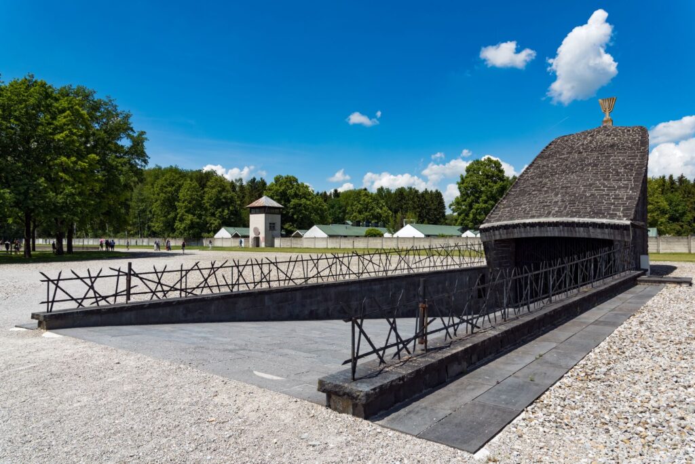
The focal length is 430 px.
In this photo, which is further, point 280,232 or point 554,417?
point 280,232

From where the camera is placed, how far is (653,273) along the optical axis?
73.5ft

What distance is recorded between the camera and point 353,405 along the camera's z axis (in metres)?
4.60

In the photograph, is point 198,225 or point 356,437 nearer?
point 356,437

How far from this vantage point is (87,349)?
7.50 metres

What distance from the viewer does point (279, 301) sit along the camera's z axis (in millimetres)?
14141

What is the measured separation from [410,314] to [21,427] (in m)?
18.3

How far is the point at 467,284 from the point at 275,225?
144 ft

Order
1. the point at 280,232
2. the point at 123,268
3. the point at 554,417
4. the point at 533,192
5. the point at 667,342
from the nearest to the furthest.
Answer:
the point at 554,417, the point at 667,342, the point at 533,192, the point at 123,268, the point at 280,232

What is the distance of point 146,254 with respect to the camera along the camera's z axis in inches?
1673

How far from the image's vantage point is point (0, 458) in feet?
12.6

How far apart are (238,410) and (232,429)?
1.51 ft

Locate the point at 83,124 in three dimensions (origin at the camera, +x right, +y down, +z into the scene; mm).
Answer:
(-21927, -8895, 35812)

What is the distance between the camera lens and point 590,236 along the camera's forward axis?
17.1 metres

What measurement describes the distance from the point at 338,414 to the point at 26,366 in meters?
5.12

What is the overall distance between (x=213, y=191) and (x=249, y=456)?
77835 mm

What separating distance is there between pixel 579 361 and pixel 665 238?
1742 inches

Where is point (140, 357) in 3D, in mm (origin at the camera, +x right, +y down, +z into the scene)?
(-3373, 2042, 7023)

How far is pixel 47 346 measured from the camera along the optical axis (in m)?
7.70

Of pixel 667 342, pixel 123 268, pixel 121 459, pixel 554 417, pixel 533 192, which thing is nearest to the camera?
pixel 121 459

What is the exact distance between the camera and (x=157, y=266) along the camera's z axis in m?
27.3

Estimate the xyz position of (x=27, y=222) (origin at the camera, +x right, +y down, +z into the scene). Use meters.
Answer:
(-23.16, -0.69, 31.25)
